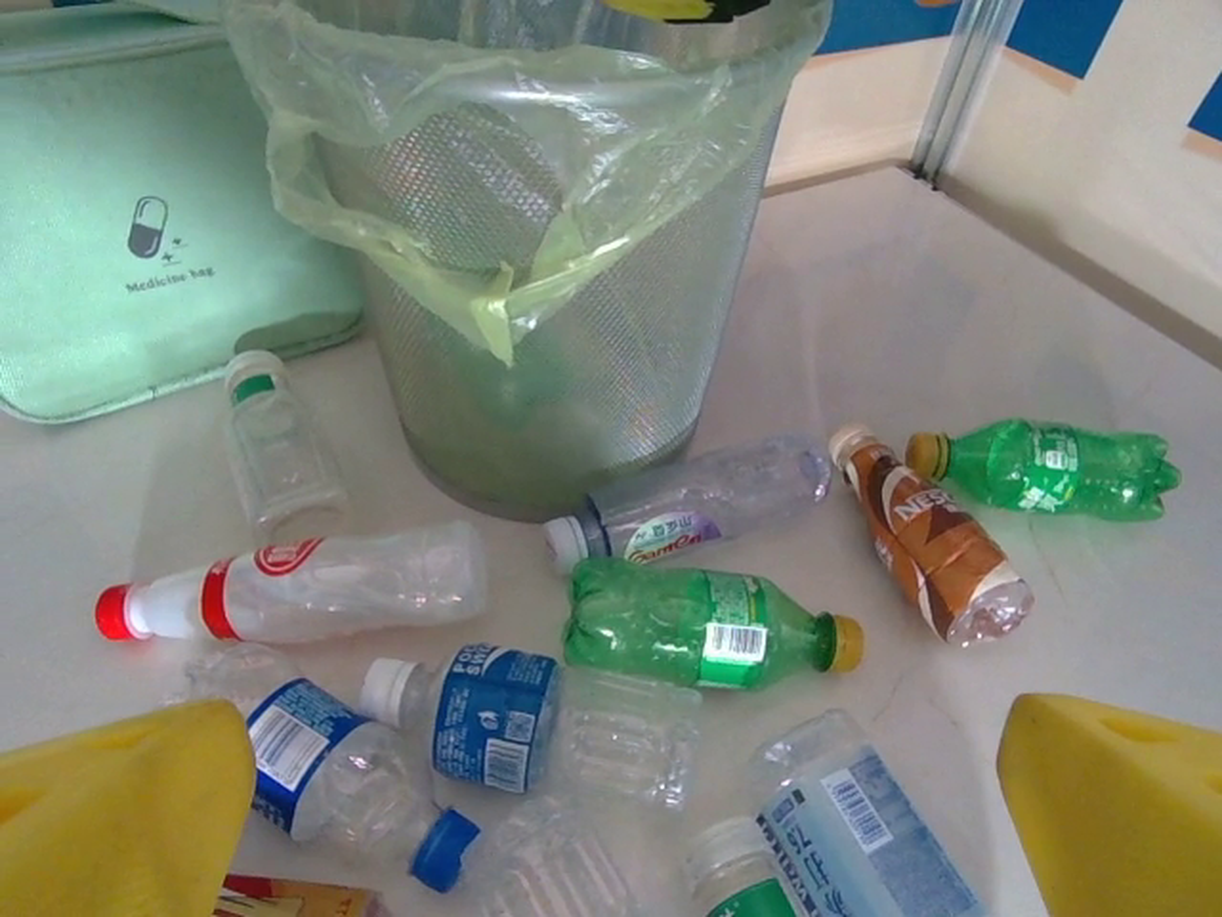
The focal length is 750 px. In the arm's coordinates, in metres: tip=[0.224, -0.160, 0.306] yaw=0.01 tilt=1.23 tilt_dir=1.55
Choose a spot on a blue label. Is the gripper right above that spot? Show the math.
Blue label: at (493, 711)
Where the gripper would land: below the image
Offset right in the image ≈ -0.041 m
Offset up in the image ≈ 0.114 m
Image right, in the arm's axes = (cos(yaw), sin(yaw)) = (cos(0.01), sin(0.01)) = (1.000, 0.010)
Image up, in the arm's axes = (-sin(yaw), cos(yaw)) = (-0.010, 1.000)
Move = offset right · image right + offset up · image up = -0.041 · (1.000, 0.010) + 0.114 · (-0.010, 1.000) = (-0.042, 0.114) m
Goal = tip + move = (0.224, -0.160) + (-0.042, 0.114) = (0.182, -0.046) m
Length of the move = √((-0.042)² + 0.114²) = 0.121 m
Lined up (within 0.02 m)? 0.121 ≥ 0.02, so no
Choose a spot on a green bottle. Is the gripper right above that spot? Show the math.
Green bottle: at (701, 629)
Where the gripper would land: below the image
Offset right in the image ≈ 0.057 m
Offset up in the image ≈ 0.163 m
Image right, in the arm's axes = (cos(yaw), sin(yaw)) = (cos(0.01), sin(0.01)) = (1.000, 0.010)
Image up, in the arm's axes = (-sin(yaw), cos(yaw)) = (-0.010, 1.000)
Move = offset right · image right + offset up · image up = 0.057 · (1.000, 0.010) + 0.163 · (-0.010, 1.000) = (0.055, 0.164) m
Goal = tip + move = (0.224, -0.160) + (0.055, 0.164) = (0.279, 0.004) m
Length of the move = √(0.055² + 0.164²) = 0.173 m
Lined up (within 0.02 m)? 0.173 ≥ 0.02, so no
